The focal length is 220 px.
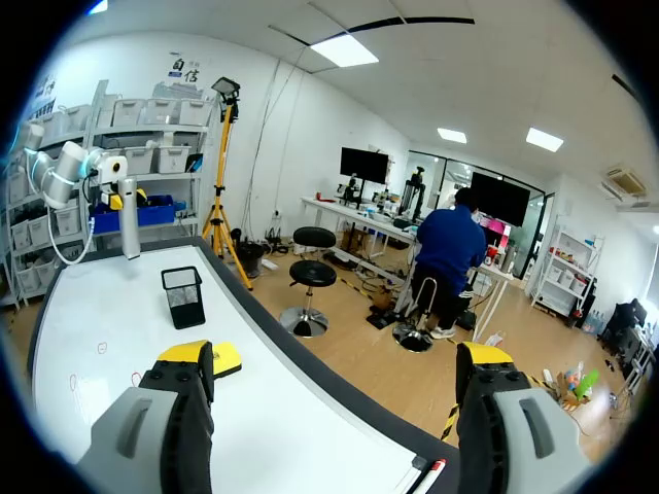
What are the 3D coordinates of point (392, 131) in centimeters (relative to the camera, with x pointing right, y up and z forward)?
(137.3, 286.6, 445.6)

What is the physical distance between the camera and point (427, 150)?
5043 millimetres

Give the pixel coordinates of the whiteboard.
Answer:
[88, 348]

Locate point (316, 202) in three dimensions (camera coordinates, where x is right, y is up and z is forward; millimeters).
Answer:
(-210, 572, 2445)

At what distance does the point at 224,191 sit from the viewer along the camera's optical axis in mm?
2327

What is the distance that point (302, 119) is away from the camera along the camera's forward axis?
8.867ft

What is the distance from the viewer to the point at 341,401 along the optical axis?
11.18 inches

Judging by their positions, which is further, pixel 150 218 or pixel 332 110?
pixel 332 110

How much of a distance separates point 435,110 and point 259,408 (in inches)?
160.62

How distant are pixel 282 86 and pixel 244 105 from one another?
24.98 inches

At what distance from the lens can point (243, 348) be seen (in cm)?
34.3

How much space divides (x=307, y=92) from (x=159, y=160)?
2.295 meters

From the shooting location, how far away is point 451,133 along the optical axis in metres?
3.502

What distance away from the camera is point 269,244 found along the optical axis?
284.3cm

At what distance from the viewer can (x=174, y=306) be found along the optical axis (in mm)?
311

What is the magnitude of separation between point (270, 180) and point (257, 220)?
0.579 metres

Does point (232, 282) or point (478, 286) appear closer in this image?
point (232, 282)

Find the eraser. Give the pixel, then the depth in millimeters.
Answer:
[229, 360], 287 millimeters

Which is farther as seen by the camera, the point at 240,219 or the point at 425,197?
the point at 425,197
